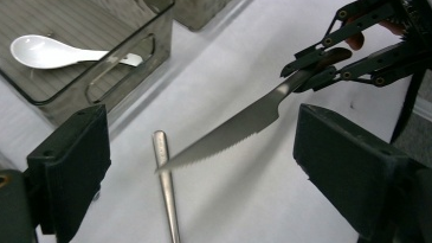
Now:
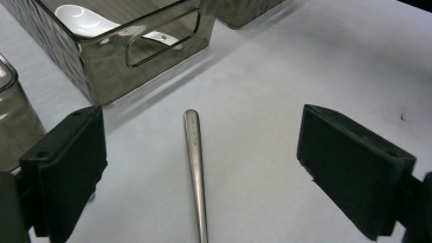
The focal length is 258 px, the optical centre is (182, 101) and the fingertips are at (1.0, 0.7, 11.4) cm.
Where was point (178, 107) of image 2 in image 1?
[146, 129]
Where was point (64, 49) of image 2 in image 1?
[28, 91]
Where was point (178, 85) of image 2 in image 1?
[144, 106]
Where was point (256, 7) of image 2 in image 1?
[213, 6]
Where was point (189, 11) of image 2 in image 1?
[143, 38]
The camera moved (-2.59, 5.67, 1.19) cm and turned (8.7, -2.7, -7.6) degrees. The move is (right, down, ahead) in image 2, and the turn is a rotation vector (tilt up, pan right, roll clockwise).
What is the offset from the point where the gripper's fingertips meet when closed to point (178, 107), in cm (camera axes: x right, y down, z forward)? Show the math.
Same point in image 1: (146, 129)
Lens distortion: small
With the camera's turn undone = (146, 129) rotated by (-8.7, 2.7, 7.6) degrees = (151, 165)
Disparity in y = 165 - 107 = 58 px
Pixels from centre = 165 - 101 = 64 px
Depth = (focal length * move down - pixels from centre * move ahead) / disparity = (258 * 5.67 - 64 * 1.19) / 58 = (1462.86 - 76.16) / 58 = 1386.7 / 58 = 23.9 cm
Right of the camera = (x - centre x) * depth / focal length = (178 - 182) * 23.9 / 258 = -0.4 cm
Down from the camera = (y - centre y) * depth / focal length = (107 - 101) * 23.9 / 258 = 0.6 cm
From the fingertips = (right, down, depth) - fingertips = (-0.4, 0.6, 23.9) - (1.0, 0.7, 11.4) = (-1.4, -0.1, 12.5) cm
Between the fingers? no
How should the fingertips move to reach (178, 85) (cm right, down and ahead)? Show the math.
Same point in image 1: (144, 106)
Lens distortion: small
With the camera's turn undone = (144, 106) rotated by (-8.7, 2.7, 7.6) degrees = (153, 141)
Disparity in y = 141 - 85 = 56 px
Pixels from centre = 141 - 101 = 40 px
Depth = (focal length * move down - pixels from centre * move ahead) / disparity = (258 * 5.67 - 40 * 1.19) / 56 = (1462.86 - 47.6) / 56 = 1415.26 / 56 = 25.3 cm
Right of the camera = (x - centre x) * depth / focal length = (178 - 182) * 25.3 / 258 = -0.4 cm
Down from the camera = (y - centre y) * depth / focal length = (85 - 101) * 25.3 / 258 = -1.6 cm
From the fingertips = (right, down, depth) - fingertips = (-0.4, -1.6, 25.3) - (1.0, 0.7, 11.4) = (-1.4, -2.3, 13.9) cm
Between the fingers? no
